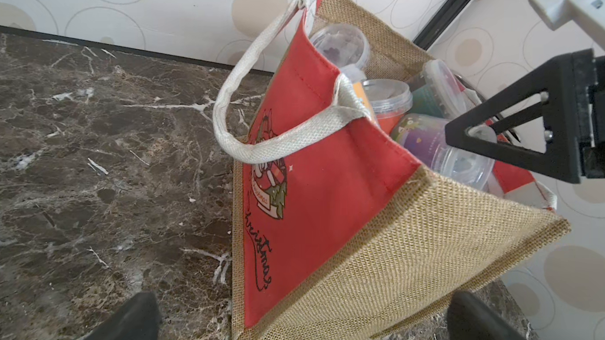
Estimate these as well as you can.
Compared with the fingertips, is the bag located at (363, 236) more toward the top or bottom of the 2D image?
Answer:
top
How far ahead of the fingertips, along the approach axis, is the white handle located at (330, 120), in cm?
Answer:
11.3
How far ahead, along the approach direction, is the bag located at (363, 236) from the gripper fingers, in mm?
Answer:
78
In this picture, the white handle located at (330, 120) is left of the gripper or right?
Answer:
right
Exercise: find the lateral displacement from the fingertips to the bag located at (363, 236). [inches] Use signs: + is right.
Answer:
+1.5
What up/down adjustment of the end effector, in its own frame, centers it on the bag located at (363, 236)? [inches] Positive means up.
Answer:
-1.8
